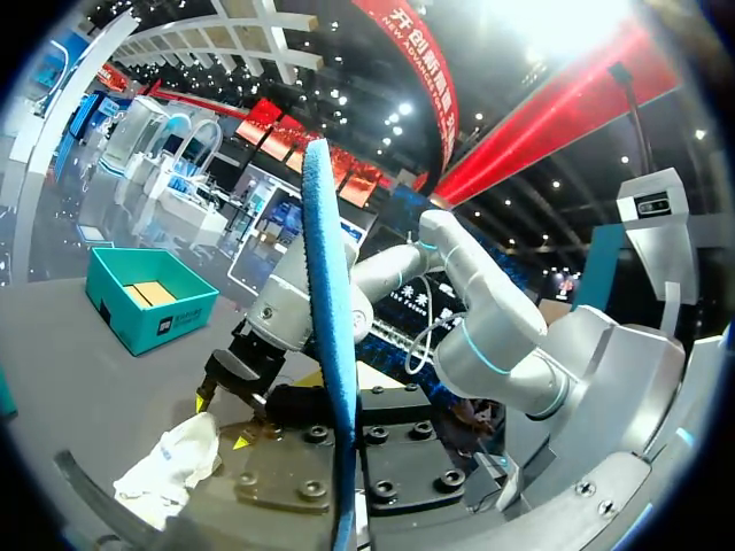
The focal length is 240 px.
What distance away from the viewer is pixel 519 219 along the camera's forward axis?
5.75 m

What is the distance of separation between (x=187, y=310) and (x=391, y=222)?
7.005ft

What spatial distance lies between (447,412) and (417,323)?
1.58 metres

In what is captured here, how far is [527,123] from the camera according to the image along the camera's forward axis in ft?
8.53

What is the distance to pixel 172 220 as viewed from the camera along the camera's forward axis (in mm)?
3756

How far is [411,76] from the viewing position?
10.841 ft

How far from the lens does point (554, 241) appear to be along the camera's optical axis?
547.6cm

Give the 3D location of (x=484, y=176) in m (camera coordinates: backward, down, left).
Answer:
(-4.192, -2.006, -2.547)

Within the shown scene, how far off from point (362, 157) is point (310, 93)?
7.555 feet

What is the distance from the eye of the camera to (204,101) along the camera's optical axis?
4.58m

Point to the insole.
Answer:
(327, 346)

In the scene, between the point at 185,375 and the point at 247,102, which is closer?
the point at 185,375

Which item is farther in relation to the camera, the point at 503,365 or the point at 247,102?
the point at 247,102

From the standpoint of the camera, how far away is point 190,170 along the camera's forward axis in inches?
169.69

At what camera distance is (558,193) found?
4033 millimetres

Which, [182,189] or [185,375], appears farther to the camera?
[182,189]

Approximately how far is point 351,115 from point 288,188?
2.49m

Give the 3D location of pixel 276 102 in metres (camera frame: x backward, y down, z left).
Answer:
(-5.375, -4.911, 2.360)
